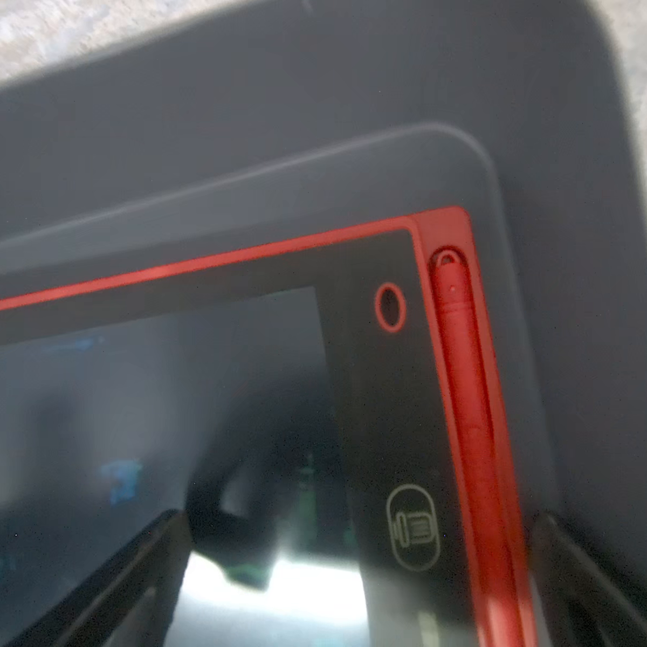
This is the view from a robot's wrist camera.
on the wrist cam picture how far up or down is the tablet from where the fingers aim
Answer: Up by 3.3 cm
What is the depth gap between the gripper fingertips and the red stylus, along the approach direction only?
Answer: Approx. 2.6 cm
What's the depth to the tablet?
Answer: Approx. 9.2 cm
In image terms, is the tablet left of the end effector?
Answer: Yes
am i left of the red stylus
Answer: Yes
